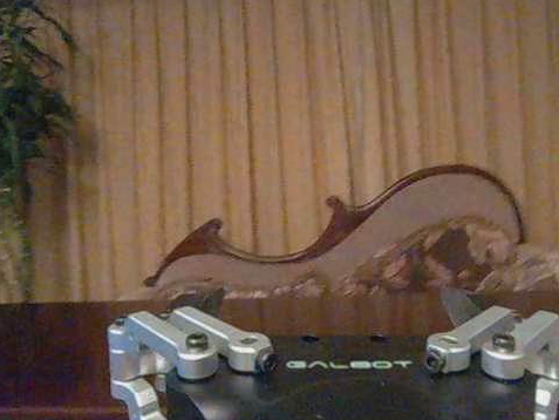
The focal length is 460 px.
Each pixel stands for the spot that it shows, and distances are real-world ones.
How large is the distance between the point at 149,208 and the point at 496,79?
82.62 inches

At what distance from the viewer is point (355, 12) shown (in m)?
2.489

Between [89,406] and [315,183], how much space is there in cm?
215.1

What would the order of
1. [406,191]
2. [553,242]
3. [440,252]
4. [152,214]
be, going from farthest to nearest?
[152,214], [553,242], [406,191], [440,252]

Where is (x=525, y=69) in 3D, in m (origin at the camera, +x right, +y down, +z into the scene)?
(1.335, -0.760, 2.355)

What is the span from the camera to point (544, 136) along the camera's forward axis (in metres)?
2.351

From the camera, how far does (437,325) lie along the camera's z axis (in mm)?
660

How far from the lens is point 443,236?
170.4 cm

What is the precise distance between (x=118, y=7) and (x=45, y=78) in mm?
592

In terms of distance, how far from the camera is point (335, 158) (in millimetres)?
2527

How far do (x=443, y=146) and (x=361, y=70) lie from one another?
2.020ft

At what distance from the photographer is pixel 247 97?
260.9 centimetres

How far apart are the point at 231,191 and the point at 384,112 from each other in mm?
978

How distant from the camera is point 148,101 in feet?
8.891

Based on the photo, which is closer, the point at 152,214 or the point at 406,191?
the point at 406,191

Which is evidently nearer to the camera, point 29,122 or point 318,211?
point 29,122

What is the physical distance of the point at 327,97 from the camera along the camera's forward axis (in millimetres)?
2524

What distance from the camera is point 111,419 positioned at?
1.602 feet

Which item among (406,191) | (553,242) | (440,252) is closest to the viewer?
(440,252)

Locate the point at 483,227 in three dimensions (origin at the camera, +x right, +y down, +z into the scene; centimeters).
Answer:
(77.4, 6.5, 168.8)

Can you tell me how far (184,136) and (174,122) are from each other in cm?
10.4

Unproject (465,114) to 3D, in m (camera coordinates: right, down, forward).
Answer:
(1.024, -0.525, 2.427)
